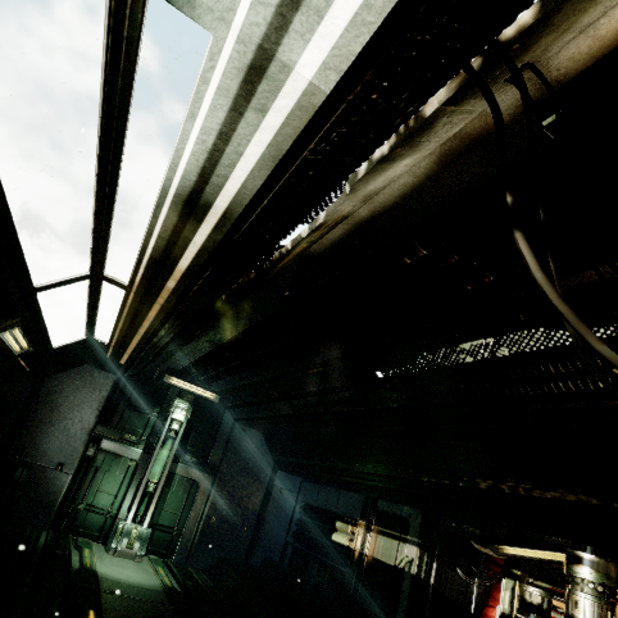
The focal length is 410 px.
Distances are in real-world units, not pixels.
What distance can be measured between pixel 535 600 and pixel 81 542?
9.25 metres

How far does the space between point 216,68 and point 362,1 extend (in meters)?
0.71

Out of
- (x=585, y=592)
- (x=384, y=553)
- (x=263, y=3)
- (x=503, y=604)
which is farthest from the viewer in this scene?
(x=384, y=553)

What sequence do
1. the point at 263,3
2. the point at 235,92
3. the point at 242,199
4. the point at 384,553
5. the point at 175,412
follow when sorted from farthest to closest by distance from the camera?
the point at 175,412 > the point at 384,553 > the point at 242,199 > the point at 235,92 > the point at 263,3

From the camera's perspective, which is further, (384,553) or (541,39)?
(384,553)

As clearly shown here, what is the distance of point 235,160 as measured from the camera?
2.42 meters

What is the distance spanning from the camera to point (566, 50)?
2181 millimetres

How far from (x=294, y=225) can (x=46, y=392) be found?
965 cm

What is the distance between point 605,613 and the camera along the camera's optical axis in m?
4.13

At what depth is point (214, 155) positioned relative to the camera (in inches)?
95.5

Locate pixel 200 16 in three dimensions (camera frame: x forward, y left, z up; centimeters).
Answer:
(175, 46, 119)

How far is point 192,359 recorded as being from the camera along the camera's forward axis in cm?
1046

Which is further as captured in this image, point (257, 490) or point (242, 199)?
point (257, 490)

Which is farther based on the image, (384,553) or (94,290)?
(384,553)

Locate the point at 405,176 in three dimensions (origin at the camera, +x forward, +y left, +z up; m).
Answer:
(3.08, -0.67, 0.92)

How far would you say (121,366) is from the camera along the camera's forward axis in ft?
30.3

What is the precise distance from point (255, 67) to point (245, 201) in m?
0.93

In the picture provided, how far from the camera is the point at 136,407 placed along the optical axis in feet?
35.4

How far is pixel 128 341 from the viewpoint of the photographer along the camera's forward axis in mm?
6951

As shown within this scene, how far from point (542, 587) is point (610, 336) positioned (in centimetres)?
463

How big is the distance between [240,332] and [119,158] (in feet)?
15.0

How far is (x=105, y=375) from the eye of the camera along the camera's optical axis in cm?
1059

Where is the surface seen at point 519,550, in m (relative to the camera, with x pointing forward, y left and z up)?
(5.90, -2.99, -3.49)
